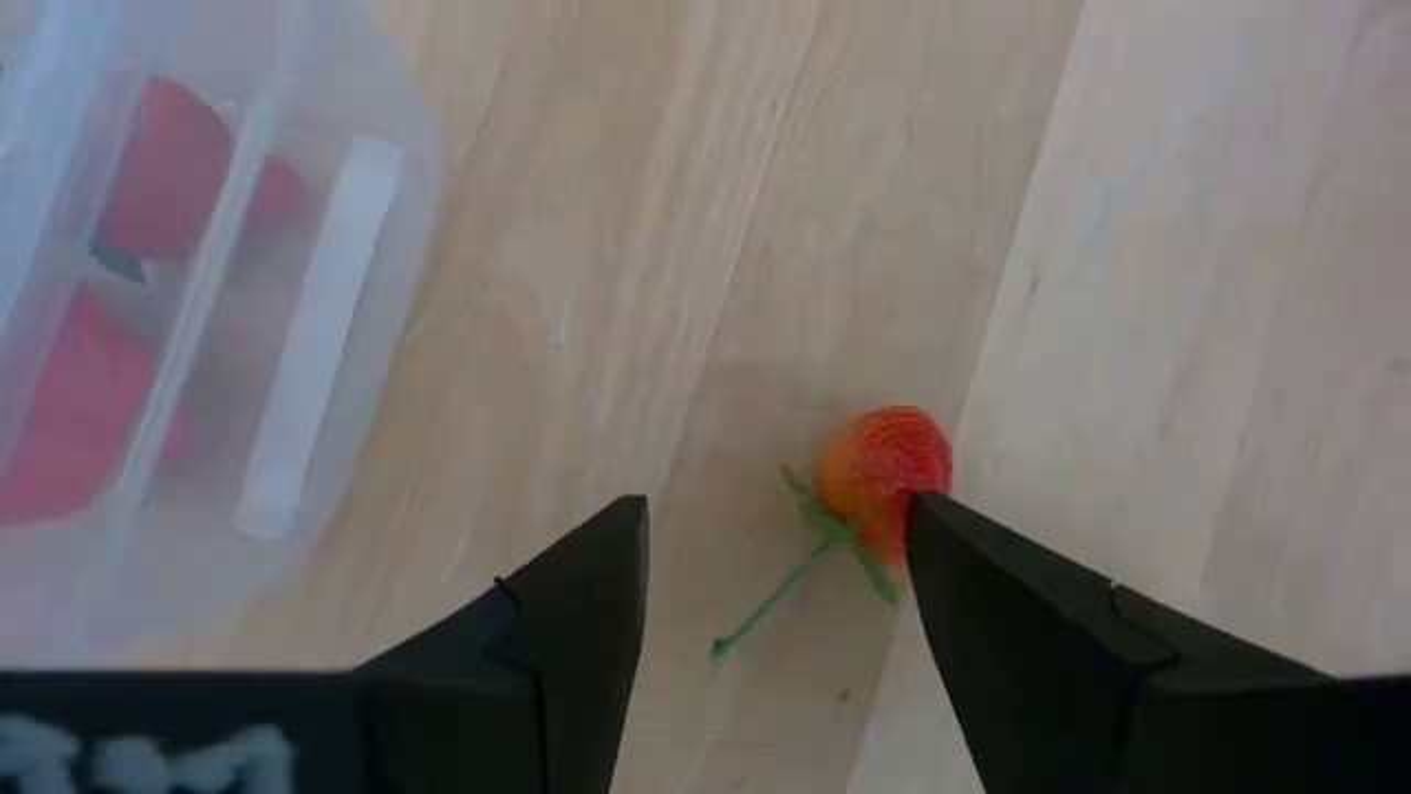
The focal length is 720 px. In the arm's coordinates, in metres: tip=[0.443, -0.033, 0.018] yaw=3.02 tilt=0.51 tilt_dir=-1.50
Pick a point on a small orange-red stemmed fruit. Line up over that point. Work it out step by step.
Small orange-red stemmed fruit: at (880, 468)
Going straight down, the gripper lands at: (778, 518)
Gap right in the image ≈ 0.017 m
Gap up in the image ≈ 0.008 m
Image right, in the arm's axes = (cos(yaw), sin(yaw)) = (cos(3.02), sin(3.02)) = (-0.993, 0.121)
Image up, in the arm's axes = (-sin(yaw), cos(yaw)) = (-0.121, -0.993)
Move = gap right · image right + gap up · image up = 0.017 · (-0.993, 0.121) + 0.008 · (-0.121, -0.993) = (-0.018, -0.006) m
Goal = tip + move = (0.443, -0.033) + (-0.018, -0.006) = (0.425, -0.039) m
Length of the move = √((-0.018)² + (-0.006)²) = 0.019 m
Lined up before moving (within 0.02 m)? 0.019 < 0.02, so yes
